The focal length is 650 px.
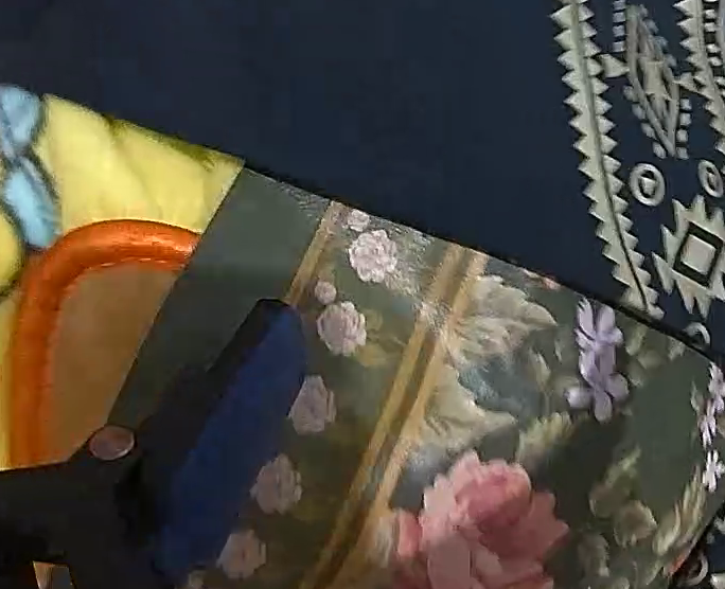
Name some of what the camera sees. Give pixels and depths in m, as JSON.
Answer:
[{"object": "flowery bed", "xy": [459, 520], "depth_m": 0.136}]

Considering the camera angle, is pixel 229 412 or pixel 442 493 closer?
pixel 229 412

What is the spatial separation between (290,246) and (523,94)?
68 millimetres

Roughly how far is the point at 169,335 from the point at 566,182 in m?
0.097

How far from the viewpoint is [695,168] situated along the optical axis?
0.546 ft

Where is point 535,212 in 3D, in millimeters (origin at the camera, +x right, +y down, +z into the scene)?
(40, -19, 146)

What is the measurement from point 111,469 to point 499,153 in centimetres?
11.0

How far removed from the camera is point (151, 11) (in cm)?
15.6

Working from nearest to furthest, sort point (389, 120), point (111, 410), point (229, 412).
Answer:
1. point (229, 412)
2. point (111, 410)
3. point (389, 120)

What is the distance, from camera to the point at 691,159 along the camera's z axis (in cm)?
16.6

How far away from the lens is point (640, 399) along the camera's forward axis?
15.2 cm

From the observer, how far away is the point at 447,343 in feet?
0.463

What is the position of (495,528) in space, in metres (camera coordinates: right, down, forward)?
(0.026, 0.054, 0.139)

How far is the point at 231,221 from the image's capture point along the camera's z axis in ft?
0.450

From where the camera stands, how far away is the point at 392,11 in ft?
0.510

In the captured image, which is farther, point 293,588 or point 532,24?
point 532,24

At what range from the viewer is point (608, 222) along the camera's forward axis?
0.150 metres

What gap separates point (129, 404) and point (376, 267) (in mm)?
61
